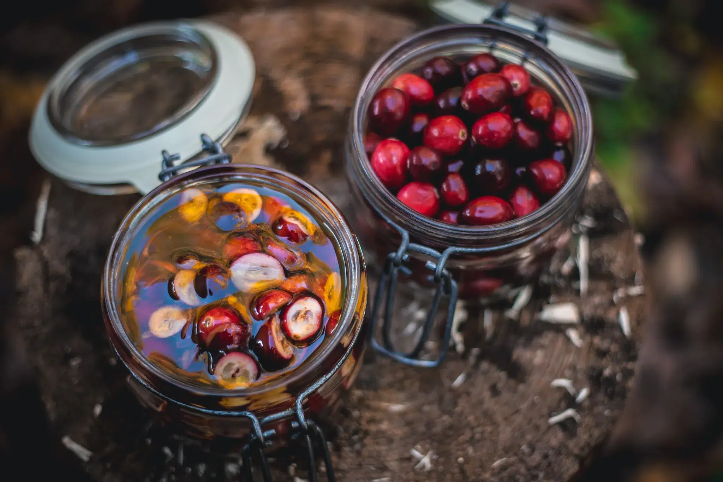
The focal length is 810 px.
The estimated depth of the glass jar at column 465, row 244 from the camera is 29 cm.
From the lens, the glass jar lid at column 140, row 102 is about 40 cm away.
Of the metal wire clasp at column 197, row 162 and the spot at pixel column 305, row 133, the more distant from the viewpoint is the spot at pixel column 305, row 133.
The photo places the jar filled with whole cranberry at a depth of 32 cm.
